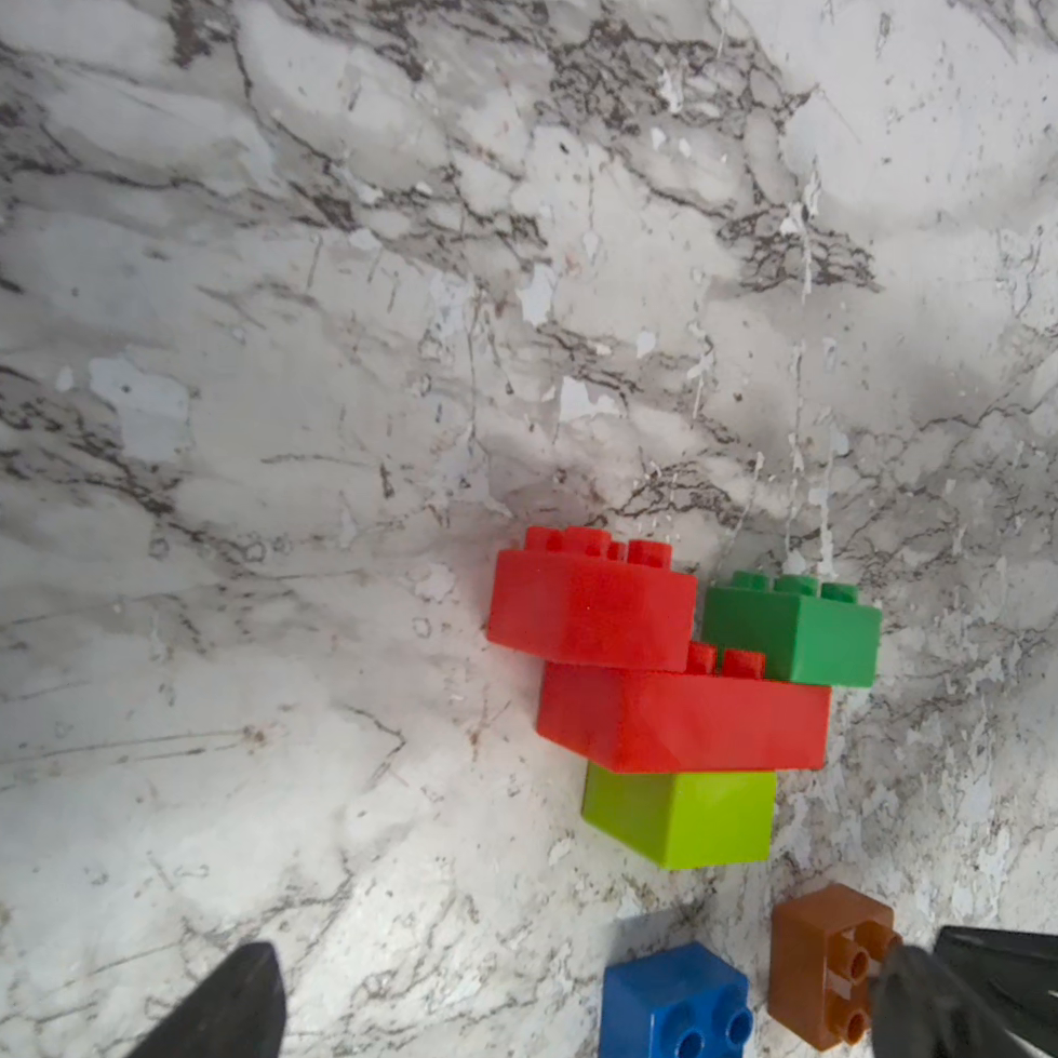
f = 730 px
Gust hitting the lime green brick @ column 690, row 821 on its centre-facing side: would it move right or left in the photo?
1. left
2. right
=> 2.
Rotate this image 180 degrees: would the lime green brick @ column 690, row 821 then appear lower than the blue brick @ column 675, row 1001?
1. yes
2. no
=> 1.
